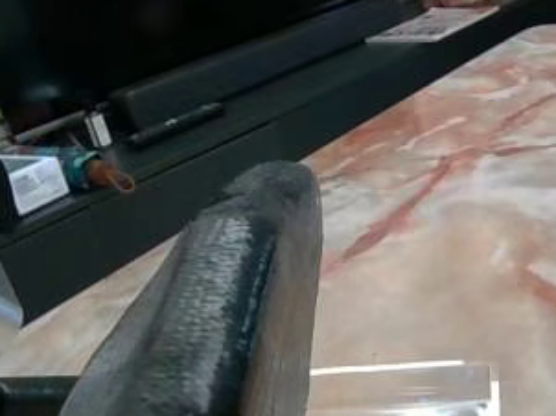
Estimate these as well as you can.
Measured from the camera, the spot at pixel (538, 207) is 15.7 inches away.
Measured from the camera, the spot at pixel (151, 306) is 2.6 inches away.
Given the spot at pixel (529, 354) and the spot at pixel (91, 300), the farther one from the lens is the spot at pixel (91, 300).
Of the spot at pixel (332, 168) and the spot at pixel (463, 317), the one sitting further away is the spot at pixel (332, 168).
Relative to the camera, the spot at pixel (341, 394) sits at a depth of 11.7 inches.
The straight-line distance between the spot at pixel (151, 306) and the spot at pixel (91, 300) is 15.6 inches.
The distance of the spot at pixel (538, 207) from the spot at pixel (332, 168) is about 7.1 inches.
